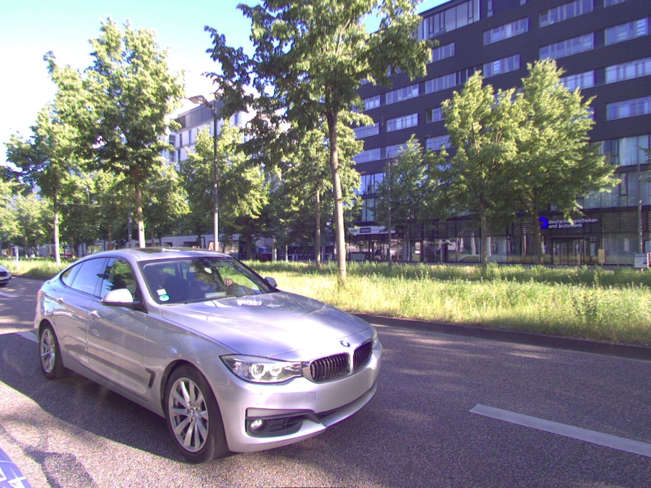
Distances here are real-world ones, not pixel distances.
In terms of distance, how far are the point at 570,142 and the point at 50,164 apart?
105 feet

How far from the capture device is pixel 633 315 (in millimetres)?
6270

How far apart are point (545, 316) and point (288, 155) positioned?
7131 mm

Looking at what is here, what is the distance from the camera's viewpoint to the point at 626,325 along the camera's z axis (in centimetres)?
610

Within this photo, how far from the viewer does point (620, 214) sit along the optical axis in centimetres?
3645

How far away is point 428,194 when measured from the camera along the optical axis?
34.4 meters

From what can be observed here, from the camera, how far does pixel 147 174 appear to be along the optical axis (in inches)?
626

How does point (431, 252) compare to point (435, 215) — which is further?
point (431, 252)

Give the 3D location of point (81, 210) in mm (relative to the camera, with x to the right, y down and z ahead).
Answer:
(-30217, -4023, 48905)

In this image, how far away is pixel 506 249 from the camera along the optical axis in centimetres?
4229

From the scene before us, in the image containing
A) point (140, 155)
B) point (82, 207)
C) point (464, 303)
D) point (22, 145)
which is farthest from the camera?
point (82, 207)

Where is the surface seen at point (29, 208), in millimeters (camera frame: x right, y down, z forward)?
(-46849, -5436, 61904)

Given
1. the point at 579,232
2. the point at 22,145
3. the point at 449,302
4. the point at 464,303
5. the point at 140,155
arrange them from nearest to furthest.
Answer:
the point at 464,303 → the point at 449,302 → the point at 140,155 → the point at 22,145 → the point at 579,232

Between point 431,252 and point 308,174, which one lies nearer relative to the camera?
point 308,174

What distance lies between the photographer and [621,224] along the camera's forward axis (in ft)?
119

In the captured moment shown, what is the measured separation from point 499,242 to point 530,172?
26.5 metres

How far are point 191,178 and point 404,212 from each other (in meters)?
17.0

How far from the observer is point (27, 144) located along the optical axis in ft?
75.1

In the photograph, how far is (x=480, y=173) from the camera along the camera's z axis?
61.8ft

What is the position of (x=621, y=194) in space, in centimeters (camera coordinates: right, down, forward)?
(2568, -423, 3658)

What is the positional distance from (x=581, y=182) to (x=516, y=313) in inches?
871

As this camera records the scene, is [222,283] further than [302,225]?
No

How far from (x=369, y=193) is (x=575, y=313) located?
162ft
